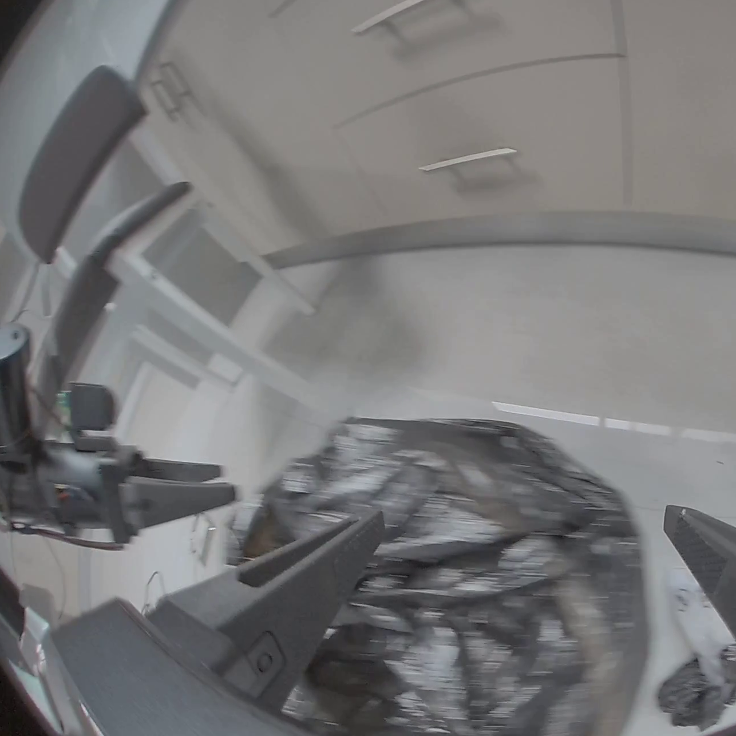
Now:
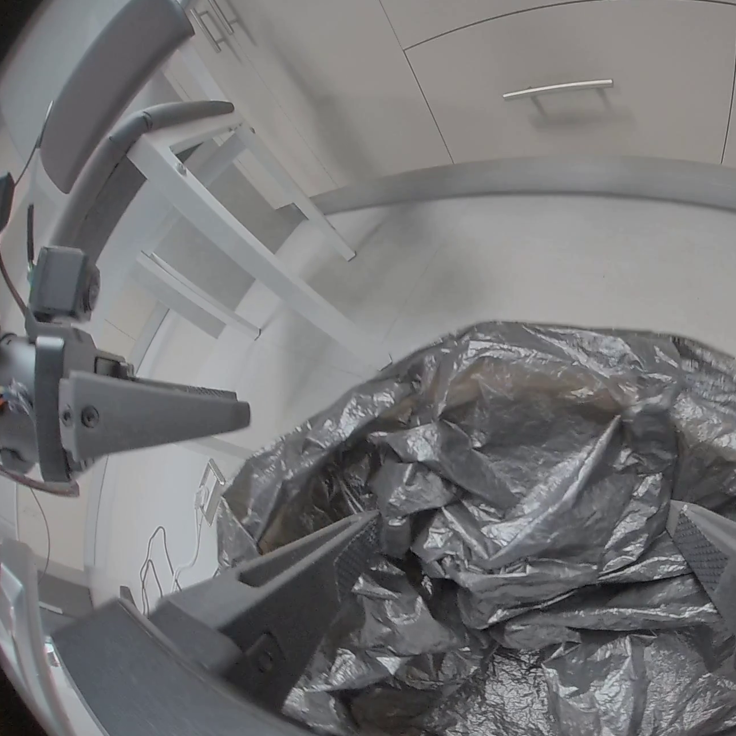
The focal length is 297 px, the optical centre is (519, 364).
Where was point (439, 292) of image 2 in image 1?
[387, 348]
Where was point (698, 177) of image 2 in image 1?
[613, 219]
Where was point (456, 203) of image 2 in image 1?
[402, 256]
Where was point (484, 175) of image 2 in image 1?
[424, 230]
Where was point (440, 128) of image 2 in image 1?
[377, 196]
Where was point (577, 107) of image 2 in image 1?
[490, 173]
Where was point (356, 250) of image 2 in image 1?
[317, 305]
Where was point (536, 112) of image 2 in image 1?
[455, 179]
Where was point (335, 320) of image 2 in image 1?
[296, 387]
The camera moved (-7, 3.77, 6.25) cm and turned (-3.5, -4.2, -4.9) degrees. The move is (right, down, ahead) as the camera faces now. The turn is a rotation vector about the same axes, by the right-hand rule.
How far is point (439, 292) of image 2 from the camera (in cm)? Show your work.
Same point in image 1: (387, 348)
Lens distortion: small
With the camera's turn undone = (387, 348) rotated by (3.5, 4.2, 4.9) degrees = (414, 320)
Parallax in y = 320 − 292 = 28 px
Pixels from centre = 320 − 364 = -44 px
Depth = (focal length × move down − pixels from centre × move ahead) / parallax = (297 × 3.77 − (-44) × 6.25) / 28 = (1119.69 − (-275)) / 28 = 1394.69 / 28 = 49.8 cm
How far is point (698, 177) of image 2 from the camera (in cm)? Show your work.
Same point in image 1: (613, 219)
Lens distortion: too large to triangulate
Depth by eye ≈ 40.1 cm
